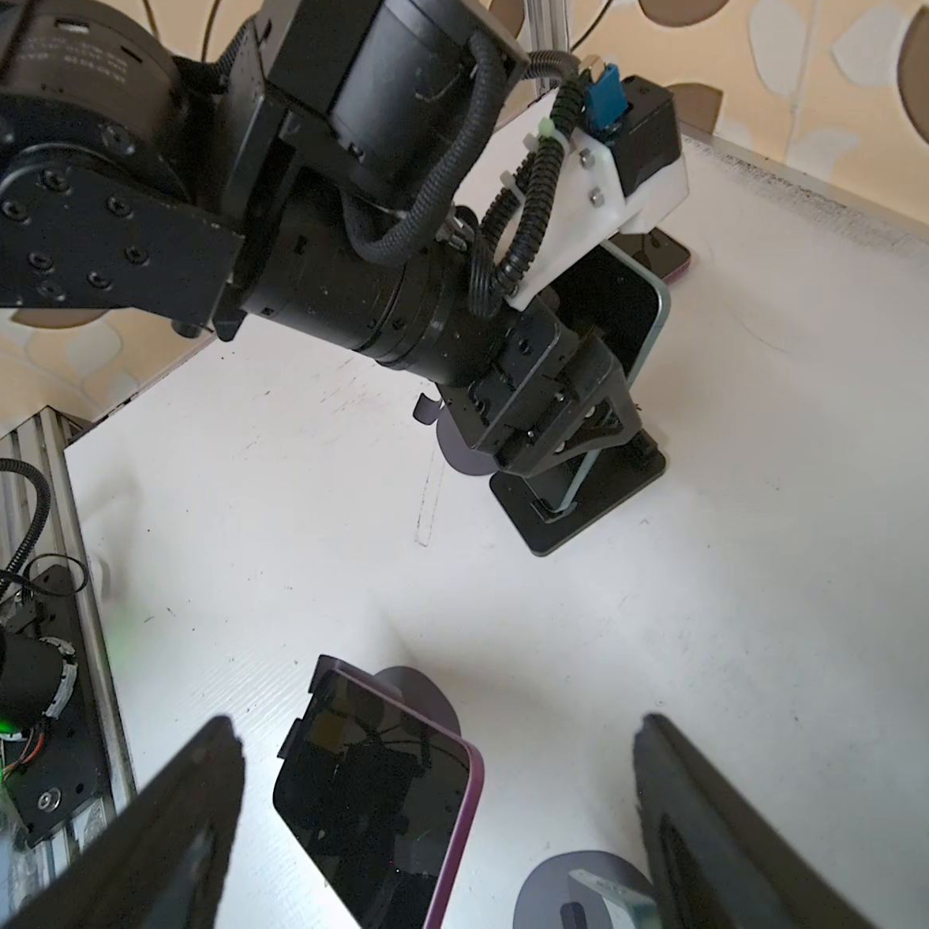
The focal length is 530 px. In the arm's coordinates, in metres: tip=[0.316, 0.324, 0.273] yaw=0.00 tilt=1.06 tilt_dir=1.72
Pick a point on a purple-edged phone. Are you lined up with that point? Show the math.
Purple-edged phone: pixel (380, 782)
Going straight down, the gripper lands at: (551, 794)
Error right in the picture ≈ -0.065 m
Error up in the picture ≈ 0.001 m
Picture right, in the arm's axes = (cos(yaw), sin(yaw)) = (cos(0.00), sin(0.00)) = (1.000, 0.000)
Picture up, in the arm's axes = (-sin(yaw), cos(yaw)) = (0.000, 1.000)
Move = error right × picture right + error up × picture up = -0.065 × (1.000, 0.000) + 0.001 × (0.000, 1.000) = (-0.065, 0.001) m
New position = tip + move = (0.316, 0.324) + (-0.065, 0.001) = (0.251, 0.325) m
Distance to move = √((-0.065)² + 0.001²) = 0.065 m
Lined up (within 0.02 m)? 0.065 ≥ 0.02, so no
